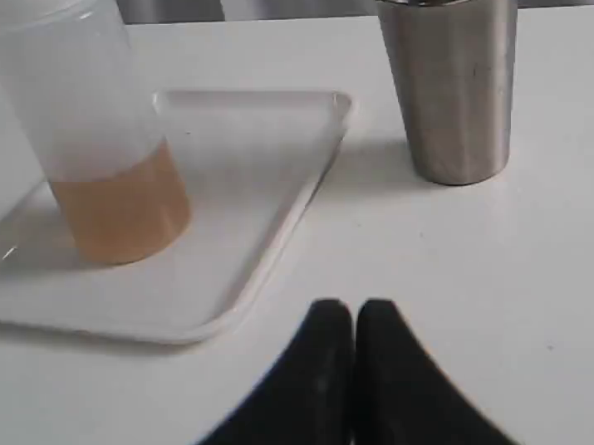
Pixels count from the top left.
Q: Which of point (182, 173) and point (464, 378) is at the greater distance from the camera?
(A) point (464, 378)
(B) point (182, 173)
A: (B)
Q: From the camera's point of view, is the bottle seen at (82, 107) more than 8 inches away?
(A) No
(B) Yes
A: (B)
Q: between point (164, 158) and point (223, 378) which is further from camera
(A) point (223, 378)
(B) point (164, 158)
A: (B)
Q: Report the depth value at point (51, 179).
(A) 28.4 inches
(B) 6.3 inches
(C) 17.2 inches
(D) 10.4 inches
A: (C)
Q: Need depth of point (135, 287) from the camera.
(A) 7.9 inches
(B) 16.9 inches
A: (B)
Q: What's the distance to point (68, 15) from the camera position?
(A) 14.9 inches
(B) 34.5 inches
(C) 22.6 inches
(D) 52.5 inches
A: (A)
